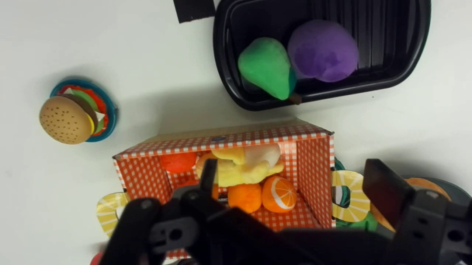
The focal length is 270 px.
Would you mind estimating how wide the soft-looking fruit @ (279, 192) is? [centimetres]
5.2 cm

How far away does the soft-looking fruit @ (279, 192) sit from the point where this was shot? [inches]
16.0 in

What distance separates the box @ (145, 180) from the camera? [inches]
15.1 in

